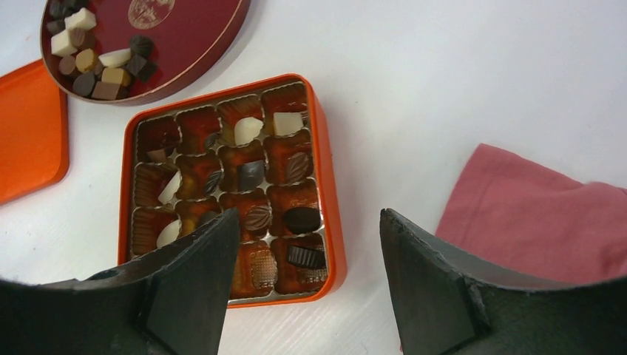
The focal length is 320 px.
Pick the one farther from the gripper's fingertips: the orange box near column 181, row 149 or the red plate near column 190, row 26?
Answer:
The red plate
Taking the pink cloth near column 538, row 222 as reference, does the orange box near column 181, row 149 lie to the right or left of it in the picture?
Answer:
Left
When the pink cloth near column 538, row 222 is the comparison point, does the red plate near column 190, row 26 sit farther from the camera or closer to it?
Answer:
Farther
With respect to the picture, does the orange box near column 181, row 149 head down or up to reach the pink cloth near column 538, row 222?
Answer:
Down
